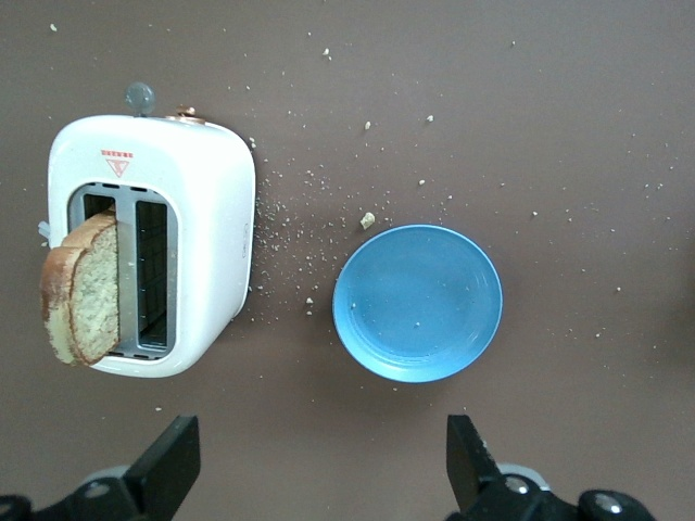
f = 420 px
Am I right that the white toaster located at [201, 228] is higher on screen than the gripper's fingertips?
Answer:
yes
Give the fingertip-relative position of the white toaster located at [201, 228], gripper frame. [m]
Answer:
left 0.110, up 0.076, forward 0.180
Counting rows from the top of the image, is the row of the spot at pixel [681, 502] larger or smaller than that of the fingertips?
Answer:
larger
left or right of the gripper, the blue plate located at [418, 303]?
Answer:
right
